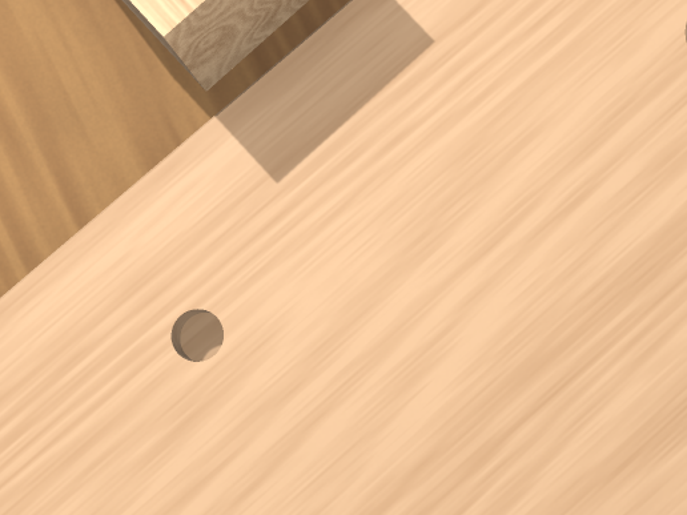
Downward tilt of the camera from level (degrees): 81
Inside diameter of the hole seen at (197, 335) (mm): 10
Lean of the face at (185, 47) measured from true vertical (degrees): 0
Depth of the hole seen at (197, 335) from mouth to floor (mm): 8
